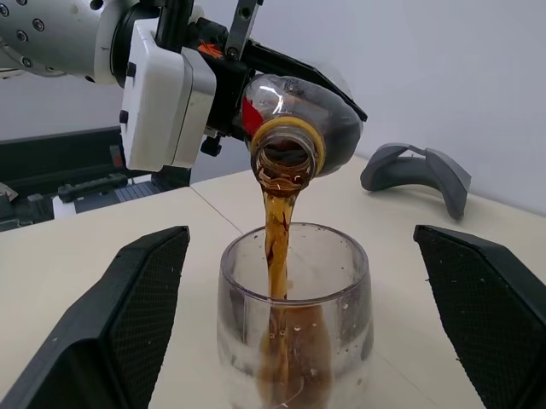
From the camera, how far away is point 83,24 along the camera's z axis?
6.63 inches

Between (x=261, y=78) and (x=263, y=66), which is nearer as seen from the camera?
(x=261, y=78)

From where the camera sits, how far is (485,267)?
2.76 inches

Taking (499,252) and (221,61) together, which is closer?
(499,252)

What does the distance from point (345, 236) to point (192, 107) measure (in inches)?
3.27

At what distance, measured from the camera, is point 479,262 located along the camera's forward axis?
7.2cm

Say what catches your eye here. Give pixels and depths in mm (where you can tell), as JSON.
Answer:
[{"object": "drink", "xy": [275, 247], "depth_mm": 139}, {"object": "wine glass", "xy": [295, 316]}, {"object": "tipped bottle", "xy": [299, 129], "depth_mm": 122}]

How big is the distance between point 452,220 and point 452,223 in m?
0.014

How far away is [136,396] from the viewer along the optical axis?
2.52 inches

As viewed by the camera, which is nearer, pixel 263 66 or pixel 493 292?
pixel 493 292

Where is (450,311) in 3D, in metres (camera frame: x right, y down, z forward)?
(0.046, 0.026, 0.083)

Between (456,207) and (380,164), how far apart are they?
140 mm

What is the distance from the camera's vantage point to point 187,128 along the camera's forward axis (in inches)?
5.11

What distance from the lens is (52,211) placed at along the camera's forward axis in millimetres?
884

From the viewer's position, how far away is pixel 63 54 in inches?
7.02

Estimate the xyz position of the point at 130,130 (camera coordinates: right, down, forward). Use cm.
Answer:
(-5.2, -2.9, 13.0)

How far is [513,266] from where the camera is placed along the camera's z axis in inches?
2.66
